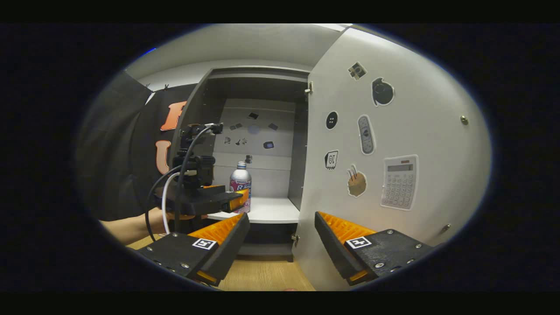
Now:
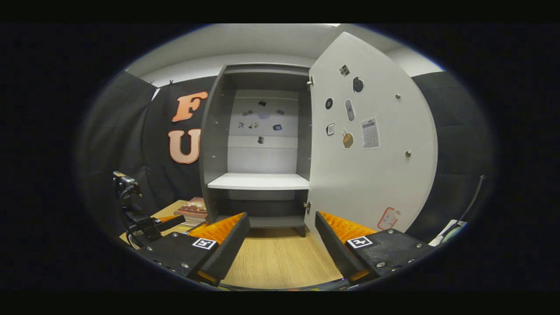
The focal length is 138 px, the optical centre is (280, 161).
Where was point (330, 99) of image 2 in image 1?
[333, 114]
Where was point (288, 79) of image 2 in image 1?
[284, 87]
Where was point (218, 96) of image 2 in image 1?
[197, 106]
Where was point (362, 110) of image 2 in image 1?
[390, 139]
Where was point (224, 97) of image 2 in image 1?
[207, 107]
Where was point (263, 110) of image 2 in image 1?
[254, 124]
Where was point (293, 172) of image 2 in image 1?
[284, 196]
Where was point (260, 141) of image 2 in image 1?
[247, 161]
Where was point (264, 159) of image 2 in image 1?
[252, 180]
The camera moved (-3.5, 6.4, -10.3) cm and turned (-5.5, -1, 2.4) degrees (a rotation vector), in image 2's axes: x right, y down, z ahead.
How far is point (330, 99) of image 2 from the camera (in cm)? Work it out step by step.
Same point in image 1: (333, 114)
Lens distortion: too large to triangulate
Depth by eye ≈ 34.5 cm
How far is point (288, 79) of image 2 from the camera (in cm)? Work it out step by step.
Same point in image 1: (284, 87)
Lens distortion: too large to triangulate
Depth by eye ≈ 60.1 cm
